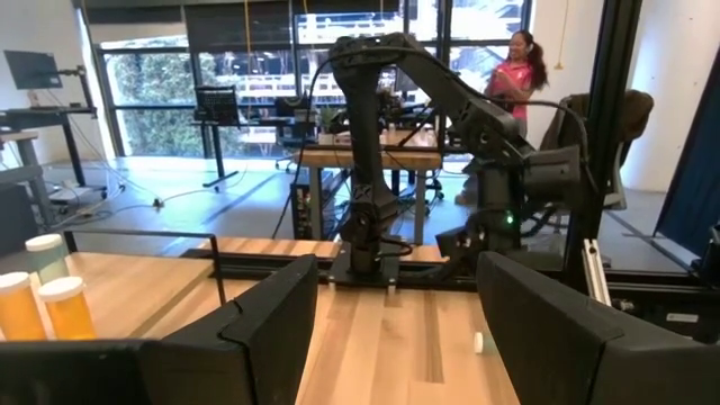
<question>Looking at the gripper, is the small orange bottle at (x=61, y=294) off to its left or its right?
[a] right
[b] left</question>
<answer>[b]</answer>
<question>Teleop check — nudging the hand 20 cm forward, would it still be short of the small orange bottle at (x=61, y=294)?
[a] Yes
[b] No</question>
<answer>[b]</answer>
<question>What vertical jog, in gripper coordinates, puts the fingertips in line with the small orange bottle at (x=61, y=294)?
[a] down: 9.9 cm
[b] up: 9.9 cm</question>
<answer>[a]</answer>
